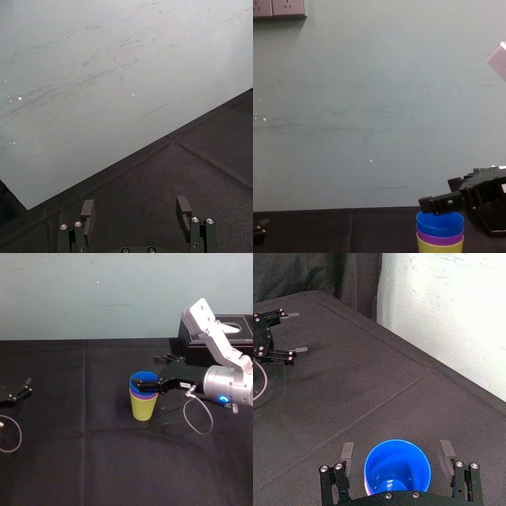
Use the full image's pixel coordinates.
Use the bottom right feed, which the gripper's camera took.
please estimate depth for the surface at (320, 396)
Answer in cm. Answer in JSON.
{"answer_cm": 40.4}
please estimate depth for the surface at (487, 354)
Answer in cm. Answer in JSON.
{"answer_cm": 66.6}
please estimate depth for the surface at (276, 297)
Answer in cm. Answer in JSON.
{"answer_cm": 72.7}
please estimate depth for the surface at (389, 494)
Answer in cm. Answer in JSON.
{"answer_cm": 11.8}
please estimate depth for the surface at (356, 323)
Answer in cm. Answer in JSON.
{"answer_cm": 61.0}
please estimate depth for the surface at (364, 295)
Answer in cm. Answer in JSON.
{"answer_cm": 82.6}
